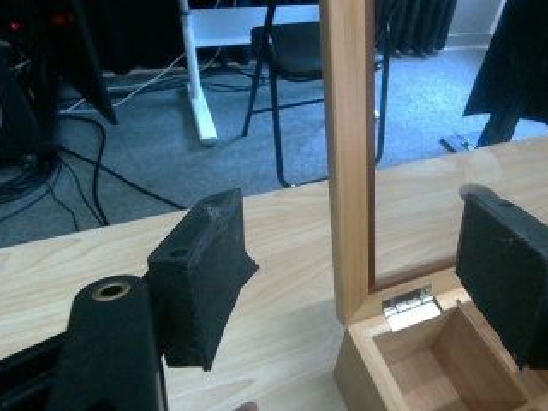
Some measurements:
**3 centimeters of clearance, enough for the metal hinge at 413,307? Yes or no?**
Yes

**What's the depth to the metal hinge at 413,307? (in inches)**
Somewhere near 9.7 inches.

